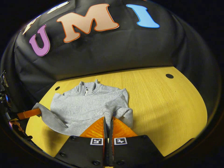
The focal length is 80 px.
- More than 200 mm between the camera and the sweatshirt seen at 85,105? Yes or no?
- yes
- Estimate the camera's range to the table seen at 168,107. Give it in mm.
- 220 mm
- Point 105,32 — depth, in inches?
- 13.9 in
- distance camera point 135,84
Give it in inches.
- 14.9 in
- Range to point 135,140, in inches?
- 2.3 in
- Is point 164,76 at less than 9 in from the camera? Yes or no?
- no
